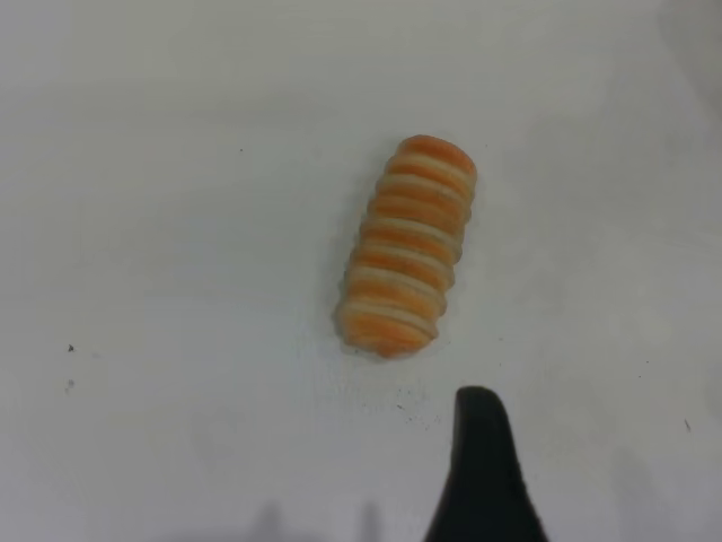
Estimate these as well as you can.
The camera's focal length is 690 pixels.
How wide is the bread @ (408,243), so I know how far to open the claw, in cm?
Approx. 6.3 cm.

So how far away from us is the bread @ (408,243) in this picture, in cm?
Approx. 40.8 cm.

